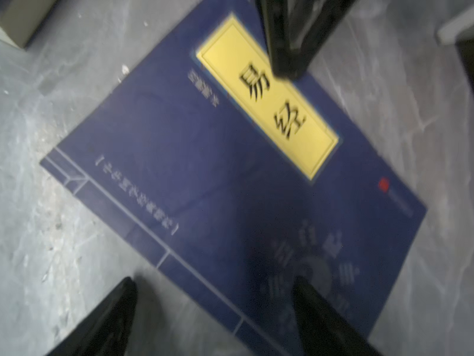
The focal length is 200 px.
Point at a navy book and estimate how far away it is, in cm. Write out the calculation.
Position in the image: (221, 184)
Edges: (133, 69), (378, 315)
Size in pixels = sqrt((378 - 133)^2 + (315 - 69)^2) = 347 px
True size ≈ 20.6 cm
Distance = focal length * true size / size in pixels = 200 * 20.6 / 347 = 11.9 cm
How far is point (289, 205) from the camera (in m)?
0.117
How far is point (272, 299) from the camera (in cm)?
8.0
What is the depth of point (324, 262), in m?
0.116
